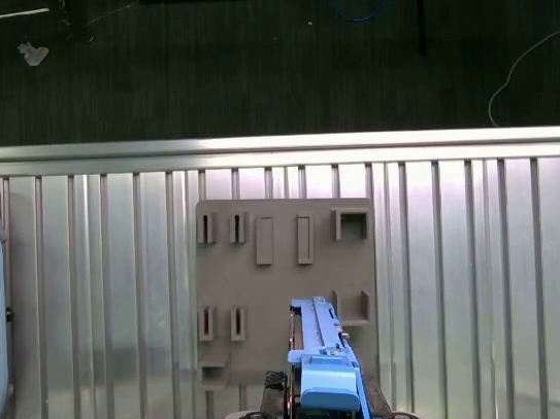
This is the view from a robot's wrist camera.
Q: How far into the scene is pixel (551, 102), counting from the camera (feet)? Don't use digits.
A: Four feet
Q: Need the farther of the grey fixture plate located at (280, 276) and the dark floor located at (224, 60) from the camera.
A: The dark floor
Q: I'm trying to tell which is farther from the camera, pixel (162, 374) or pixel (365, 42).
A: Pixel (365, 42)
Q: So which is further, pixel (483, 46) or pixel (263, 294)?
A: Pixel (483, 46)
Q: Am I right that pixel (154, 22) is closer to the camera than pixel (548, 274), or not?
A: No
